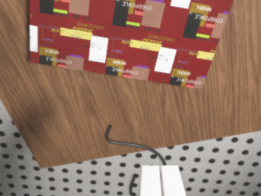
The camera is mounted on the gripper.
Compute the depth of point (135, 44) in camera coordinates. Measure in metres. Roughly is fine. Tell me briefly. The depth of point (135, 44) is 0.33 m.
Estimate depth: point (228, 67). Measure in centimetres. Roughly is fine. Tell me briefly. The estimated depth of point (228, 67) from the camera is 38 cm.
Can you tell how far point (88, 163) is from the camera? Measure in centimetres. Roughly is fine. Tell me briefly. In this image, the depth of point (88, 163) is roughly 48 cm.
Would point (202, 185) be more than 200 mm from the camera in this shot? Yes.
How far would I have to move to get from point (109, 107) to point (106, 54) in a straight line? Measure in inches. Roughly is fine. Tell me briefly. Measured point to point, point (109, 107) and point (106, 54) are 4 in apart.
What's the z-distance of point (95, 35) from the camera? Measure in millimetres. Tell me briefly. Point (95, 35) sits 324 mm from the camera.
